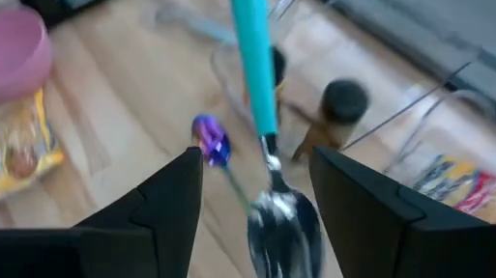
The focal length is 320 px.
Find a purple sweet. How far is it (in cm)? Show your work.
Pixel: (208, 130)
Opposite edges: (198, 115), (226, 165)
Size in the image = √((226 - 198)² + (165 - 115)²) = 57 px
Real size ≈ 7.0 cm
Depth = focal length · real size / size in the image = 320 · 7.0 / 57 = 39.3 cm
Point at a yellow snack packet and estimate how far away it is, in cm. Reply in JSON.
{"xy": [8, 147], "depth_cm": 36.9}
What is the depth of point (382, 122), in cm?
40.9
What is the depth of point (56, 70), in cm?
48.2
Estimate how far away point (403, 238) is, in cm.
6.4
